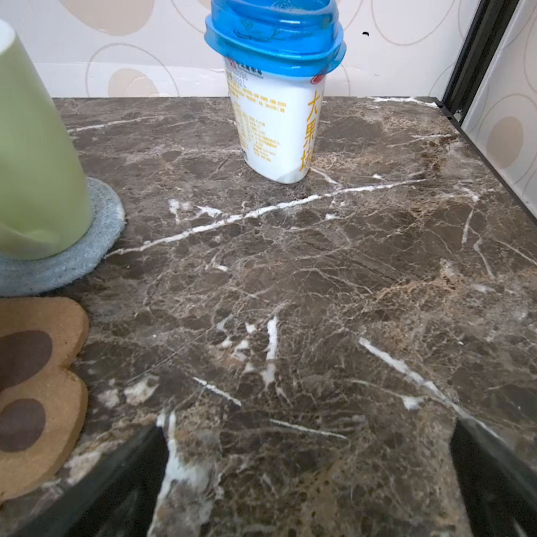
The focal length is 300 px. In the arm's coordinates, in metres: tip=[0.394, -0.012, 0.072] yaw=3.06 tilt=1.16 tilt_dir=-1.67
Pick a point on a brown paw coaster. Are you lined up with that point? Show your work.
Brown paw coaster: pixel (28, 332)
Spot straight below the gripper: (299, 471)
Error right in the image ≈ -0.149 m
Error up in the image ≈ 0.059 m
Image right, in the arm's axes = (cos(yaw), sin(yaw)) = (cos(3.06), sin(3.06)) = (-0.997, 0.082)
Image up, in the arm's axes = (-sin(yaw), cos(yaw)) = (-0.082, -0.997)
Move = error right * image right + error up * image up = -0.149 * (-0.997, 0.082) + 0.059 * (-0.082, -0.997) = (0.144, -0.071) m
Target = tip + move = (0.394, -0.012) + (0.144, -0.071) = (0.538, -0.083) m
Distance to move = sqrt(0.144^2 + (-0.071)^2) = 0.161 m
Lined up (within 0.02 m)? 0.161 >= 0.02, so no
